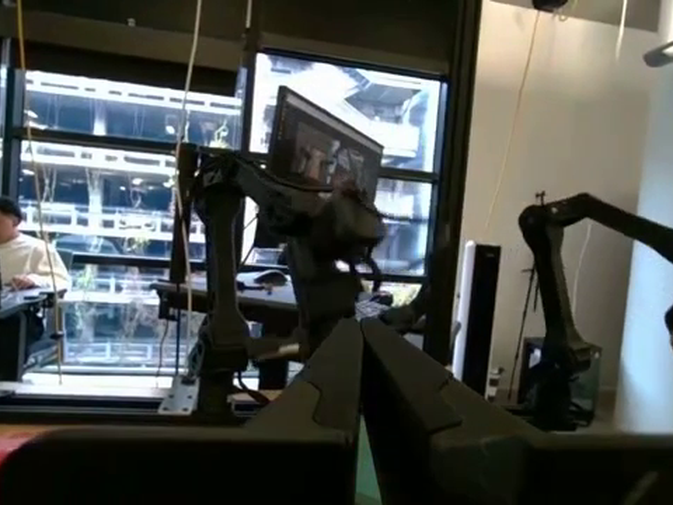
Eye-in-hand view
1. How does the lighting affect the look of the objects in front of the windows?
Bright light from outside leaves them dark and backlit, with little visible detail.
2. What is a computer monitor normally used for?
It is used to display images, text and video from a computer.
3. At what distance from the camera does the seated person seen at (32, 258) appear, in centimetres? Round it. Leave out the unit.
217
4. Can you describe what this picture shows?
Black robot arms stand in a room with large windows, with a monitor behind one of them, a person sitting at the left, and dark gripper fingers in the foreground.
